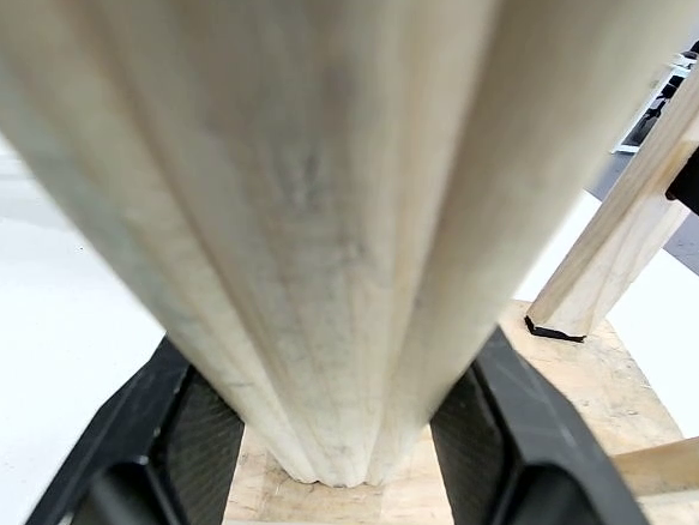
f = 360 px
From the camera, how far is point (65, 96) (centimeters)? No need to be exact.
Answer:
about 3cm
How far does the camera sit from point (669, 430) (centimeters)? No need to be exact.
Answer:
about 18cm
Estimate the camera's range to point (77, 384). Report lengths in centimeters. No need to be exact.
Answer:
about 16cm
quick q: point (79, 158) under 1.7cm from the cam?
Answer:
nope
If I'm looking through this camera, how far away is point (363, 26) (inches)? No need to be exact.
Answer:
about 1in
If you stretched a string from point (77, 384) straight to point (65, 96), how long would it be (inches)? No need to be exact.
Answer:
about 7in
